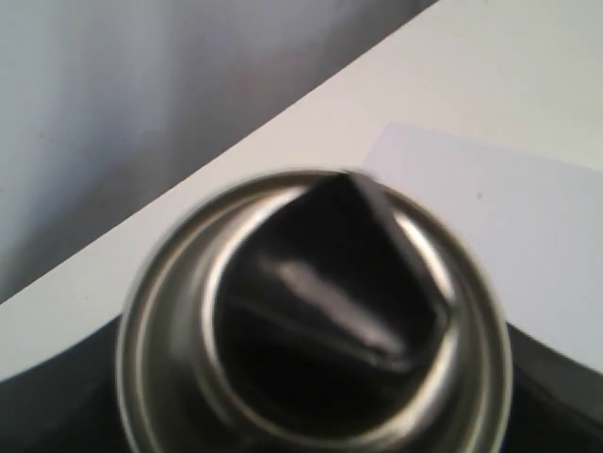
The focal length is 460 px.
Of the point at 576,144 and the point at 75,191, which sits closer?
the point at 576,144

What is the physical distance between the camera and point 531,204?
30.1cm

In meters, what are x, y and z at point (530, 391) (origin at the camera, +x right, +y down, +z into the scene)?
(0.036, 0.029, 0.074)

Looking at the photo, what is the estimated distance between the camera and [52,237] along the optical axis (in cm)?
51.4

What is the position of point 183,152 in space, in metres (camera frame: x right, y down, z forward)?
(-0.136, -0.062, 0.542)

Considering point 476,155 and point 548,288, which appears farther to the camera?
point 476,155

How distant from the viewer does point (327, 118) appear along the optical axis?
409 millimetres

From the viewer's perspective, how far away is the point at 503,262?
286 mm

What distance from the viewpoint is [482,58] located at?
0.38 metres

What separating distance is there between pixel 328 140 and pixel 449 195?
117 mm

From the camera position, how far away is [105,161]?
494 mm

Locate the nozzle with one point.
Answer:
[330,283]

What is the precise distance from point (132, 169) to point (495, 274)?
39.2 cm

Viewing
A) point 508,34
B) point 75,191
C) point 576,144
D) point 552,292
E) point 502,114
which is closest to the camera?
point 552,292

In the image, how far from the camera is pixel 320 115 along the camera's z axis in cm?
41.4

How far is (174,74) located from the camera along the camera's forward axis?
48.2 centimetres

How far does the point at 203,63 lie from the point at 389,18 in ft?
0.83

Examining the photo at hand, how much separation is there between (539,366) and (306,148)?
0.33 metres
